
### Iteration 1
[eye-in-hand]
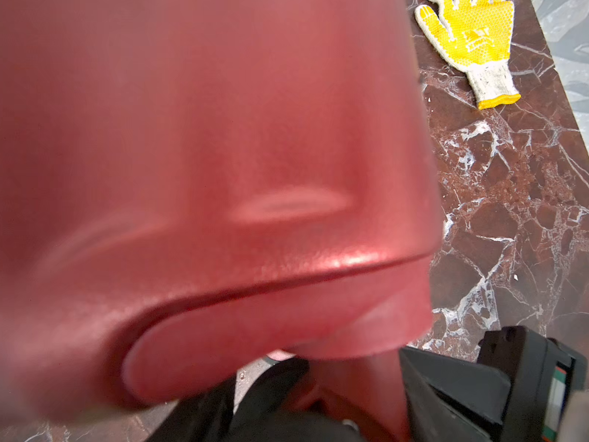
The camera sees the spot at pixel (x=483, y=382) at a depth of 4.3 inches.

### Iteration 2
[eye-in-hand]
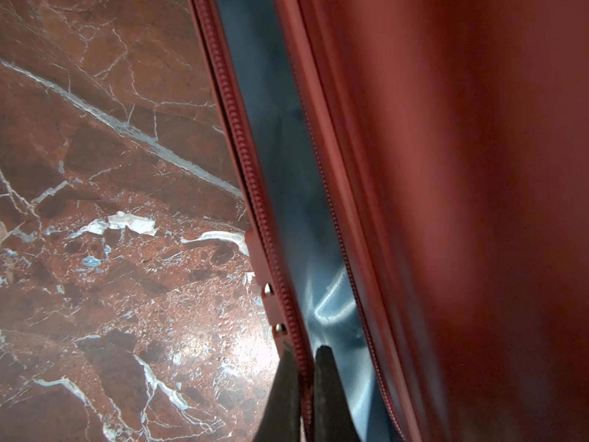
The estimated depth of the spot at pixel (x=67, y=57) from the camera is 7.1 inches.
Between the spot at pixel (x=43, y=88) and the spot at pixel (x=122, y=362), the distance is 7.4 inches.
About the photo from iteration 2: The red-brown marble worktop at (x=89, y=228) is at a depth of 7.3 inches.
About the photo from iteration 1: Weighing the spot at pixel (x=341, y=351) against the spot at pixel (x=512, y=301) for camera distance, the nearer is the spot at pixel (x=341, y=351).
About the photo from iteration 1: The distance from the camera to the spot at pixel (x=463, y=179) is 12.8 inches.
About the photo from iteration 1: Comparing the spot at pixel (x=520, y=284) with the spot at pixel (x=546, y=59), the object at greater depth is the spot at pixel (x=546, y=59).
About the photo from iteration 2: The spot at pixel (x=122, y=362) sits 7.5 inches from the camera.
